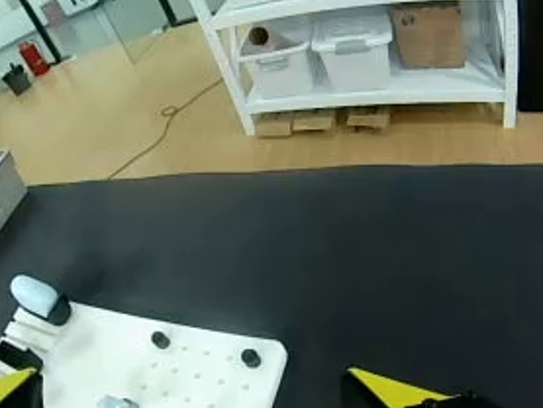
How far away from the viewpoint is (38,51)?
3823 millimetres

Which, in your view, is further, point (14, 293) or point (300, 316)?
point (14, 293)

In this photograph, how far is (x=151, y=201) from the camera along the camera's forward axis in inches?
18.09

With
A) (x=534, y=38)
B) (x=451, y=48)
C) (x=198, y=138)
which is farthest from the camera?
(x=198, y=138)

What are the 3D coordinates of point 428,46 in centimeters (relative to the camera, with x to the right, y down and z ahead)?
(63.9, -62.7, 148.9)

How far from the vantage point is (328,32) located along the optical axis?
59.77 inches

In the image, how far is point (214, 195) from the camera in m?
0.44

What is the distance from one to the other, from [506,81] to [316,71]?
2.524 ft

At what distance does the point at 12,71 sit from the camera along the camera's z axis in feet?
11.94

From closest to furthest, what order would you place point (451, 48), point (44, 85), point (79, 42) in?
point (451, 48) < point (44, 85) < point (79, 42)

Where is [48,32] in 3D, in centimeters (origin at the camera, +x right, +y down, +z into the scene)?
(-231.6, -191.0, 372.3)

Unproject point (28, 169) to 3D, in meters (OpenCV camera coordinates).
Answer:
(-1.561, -0.247, 2.359)

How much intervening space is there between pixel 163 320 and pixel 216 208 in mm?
131

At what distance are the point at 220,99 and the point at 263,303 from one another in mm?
2002

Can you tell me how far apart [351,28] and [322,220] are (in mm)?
1348

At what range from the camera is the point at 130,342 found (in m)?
0.32

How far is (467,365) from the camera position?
24.3cm

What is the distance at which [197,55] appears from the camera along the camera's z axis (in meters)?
2.77

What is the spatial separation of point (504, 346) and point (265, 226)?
234 millimetres

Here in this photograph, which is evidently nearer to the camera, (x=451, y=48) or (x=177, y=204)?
(x=177, y=204)

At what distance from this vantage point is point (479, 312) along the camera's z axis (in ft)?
0.87

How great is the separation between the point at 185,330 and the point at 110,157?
78.83 inches

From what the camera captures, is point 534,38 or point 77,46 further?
point 77,46
